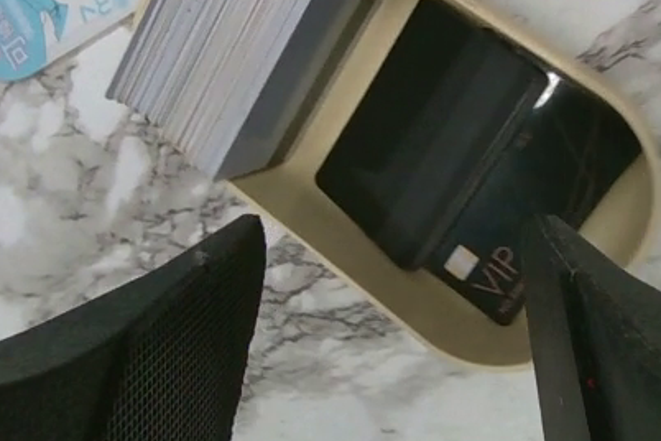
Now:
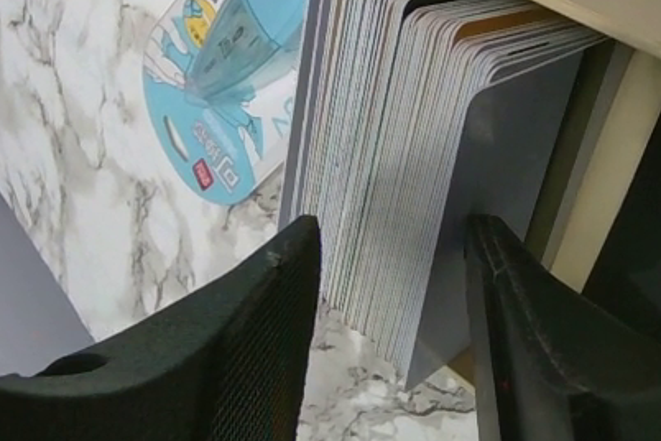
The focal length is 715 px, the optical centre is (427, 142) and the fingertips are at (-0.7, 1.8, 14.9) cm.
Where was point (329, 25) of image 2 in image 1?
out of view
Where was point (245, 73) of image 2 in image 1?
out of view
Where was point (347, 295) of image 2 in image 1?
[168, 117]
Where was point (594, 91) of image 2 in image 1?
[368, 7]
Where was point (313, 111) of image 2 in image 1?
out of view
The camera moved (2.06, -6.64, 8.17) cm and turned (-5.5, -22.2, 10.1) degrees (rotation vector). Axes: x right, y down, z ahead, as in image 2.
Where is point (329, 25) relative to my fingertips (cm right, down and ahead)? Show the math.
In image 1: out of view, so can't triangulate
Depth ≈ 14.2 cm
Right of the camera = (x - centre x) · depth / focal length = (329 - 427) · 14.2 / 715 = -1.9 cm
Down from the camera = (y - centre y) · depth / focal length = (25 - 142) · 14.2 / 715 = -2.3 cm
From the fingertips = (right, down, depth) - fingertips = (-1.9, -2.3, 14.2) - (-0.7, 1.8, 14.9) = (-1.2, -4.1, -0.7) cm
Between the fingers? no
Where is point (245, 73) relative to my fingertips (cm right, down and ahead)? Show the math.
In image 1: out of view, so can't triangulate
Depth ≈ 24.1 cm
Right of the camera = (x - centre x) · depth / focal length = (245 - 427) · 24.1 / 715 = -6.1 cm
Down from the camera = (y - centre y) · depth / focal length = (73 - 142) · 24.1 / 715 = -2.3 cm
From the fingertips = (right, down, depth) - fingertips = (-6.1, -2.3, 24.1) - (-0.7, 1.8, 14.9) = (-5.4, -4.1, 9.2) cm
Between the fingers? no
